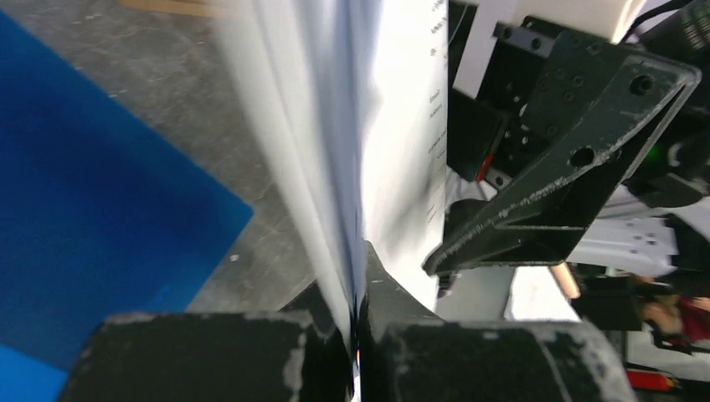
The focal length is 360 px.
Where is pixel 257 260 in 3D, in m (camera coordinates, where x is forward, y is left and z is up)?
(0.401, 0.115, -0.064)

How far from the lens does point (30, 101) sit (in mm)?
296

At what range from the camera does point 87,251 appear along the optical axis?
0.987 feet

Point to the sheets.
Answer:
(335, 126)

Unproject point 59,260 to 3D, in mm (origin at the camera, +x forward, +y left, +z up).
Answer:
(287, 242, -47)

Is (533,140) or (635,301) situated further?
(635,301)

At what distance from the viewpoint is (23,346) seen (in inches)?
10.41

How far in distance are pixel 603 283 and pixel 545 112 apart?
323.6cm

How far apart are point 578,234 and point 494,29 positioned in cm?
12.3

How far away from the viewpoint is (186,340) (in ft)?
0.11

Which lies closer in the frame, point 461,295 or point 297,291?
point 297,291

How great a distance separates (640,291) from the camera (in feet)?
9.29

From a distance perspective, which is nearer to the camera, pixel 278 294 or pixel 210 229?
pixel 210 229

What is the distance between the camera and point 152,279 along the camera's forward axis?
1.078ft

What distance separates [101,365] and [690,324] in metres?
3.88

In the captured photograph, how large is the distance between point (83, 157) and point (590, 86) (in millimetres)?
377

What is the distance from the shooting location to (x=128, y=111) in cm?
34.3

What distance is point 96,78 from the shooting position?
0.33 metres
